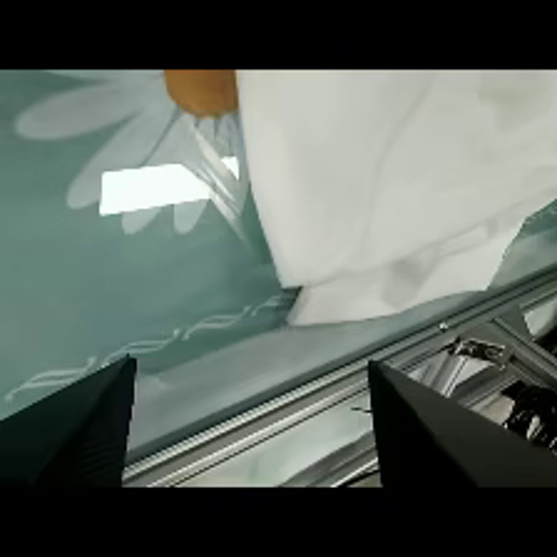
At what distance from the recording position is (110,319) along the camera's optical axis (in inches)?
8.76

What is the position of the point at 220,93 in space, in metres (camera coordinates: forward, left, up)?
(0.187, 0.012, 0.061)

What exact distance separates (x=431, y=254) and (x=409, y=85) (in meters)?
0.127

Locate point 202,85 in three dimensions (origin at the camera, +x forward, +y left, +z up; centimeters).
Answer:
(18.2, 1.7, 6.2)

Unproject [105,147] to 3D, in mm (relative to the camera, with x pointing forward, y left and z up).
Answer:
(177, 46, 42)

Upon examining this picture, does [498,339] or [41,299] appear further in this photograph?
[498,339]

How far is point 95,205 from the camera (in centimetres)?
18.7

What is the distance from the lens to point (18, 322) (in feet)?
0.654

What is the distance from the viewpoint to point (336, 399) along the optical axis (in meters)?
0.376

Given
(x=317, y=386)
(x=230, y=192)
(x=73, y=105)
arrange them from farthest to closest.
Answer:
1. (x=317, y=386)
2. (x=230, y=192)
3. (x=73, y=105)

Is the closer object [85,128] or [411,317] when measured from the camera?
[85,128]

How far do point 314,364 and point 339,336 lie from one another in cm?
2.1

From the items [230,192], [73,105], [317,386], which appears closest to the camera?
[73,105]

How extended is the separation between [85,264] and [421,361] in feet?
0.903

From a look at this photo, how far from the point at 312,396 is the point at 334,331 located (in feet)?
0.160

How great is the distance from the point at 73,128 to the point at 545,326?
50.2 centimetres

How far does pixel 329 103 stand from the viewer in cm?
21.0

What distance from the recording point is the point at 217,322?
0.265m

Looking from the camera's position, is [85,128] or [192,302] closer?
[85,128]

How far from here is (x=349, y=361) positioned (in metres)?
0.365

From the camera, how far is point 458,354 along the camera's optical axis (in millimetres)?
417

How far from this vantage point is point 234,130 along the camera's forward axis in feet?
0.659

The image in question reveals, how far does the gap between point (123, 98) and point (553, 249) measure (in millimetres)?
381
